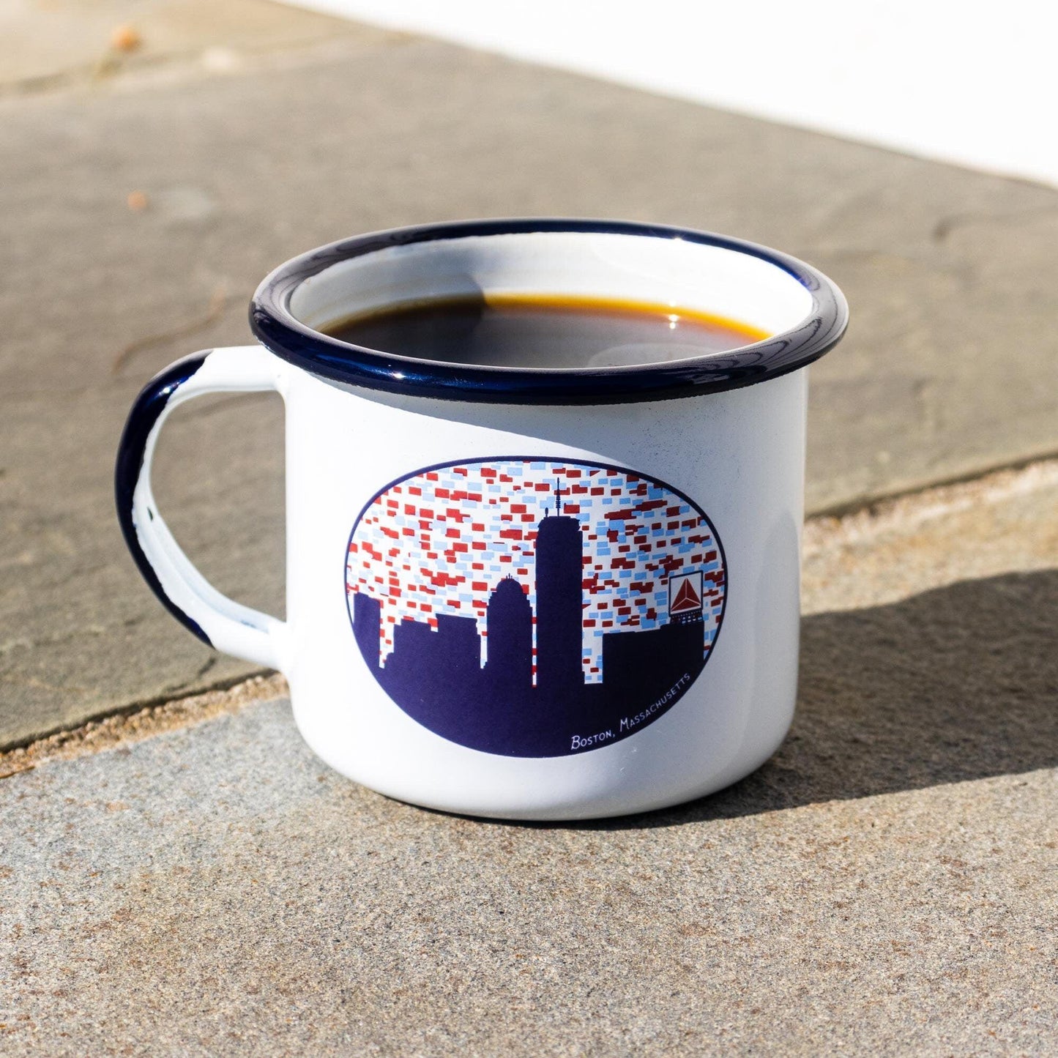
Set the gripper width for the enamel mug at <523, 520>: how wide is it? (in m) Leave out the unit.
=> 0.102
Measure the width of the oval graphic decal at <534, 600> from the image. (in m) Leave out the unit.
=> 0.056
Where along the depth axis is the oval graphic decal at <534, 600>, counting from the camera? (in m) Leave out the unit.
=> 0.345
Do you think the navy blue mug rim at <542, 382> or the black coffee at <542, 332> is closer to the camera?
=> navy blue mug rim
